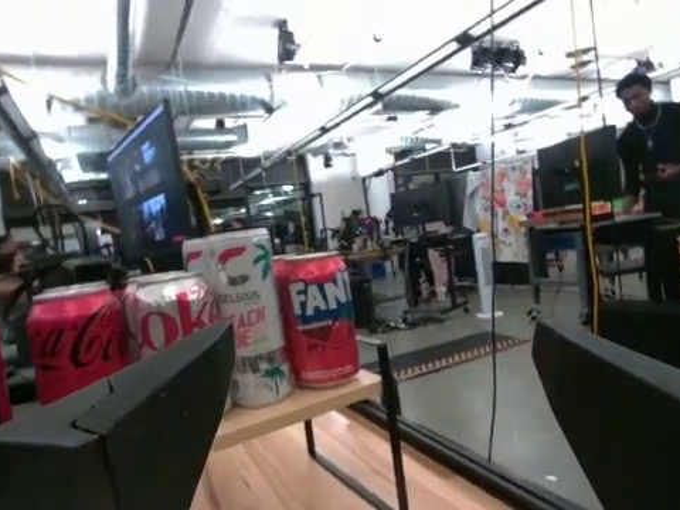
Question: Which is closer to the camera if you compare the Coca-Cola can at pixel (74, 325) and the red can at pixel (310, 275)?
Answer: Coca-Cola can

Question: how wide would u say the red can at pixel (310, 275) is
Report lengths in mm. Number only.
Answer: 64

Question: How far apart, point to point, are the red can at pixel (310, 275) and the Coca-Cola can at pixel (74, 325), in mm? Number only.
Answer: 190

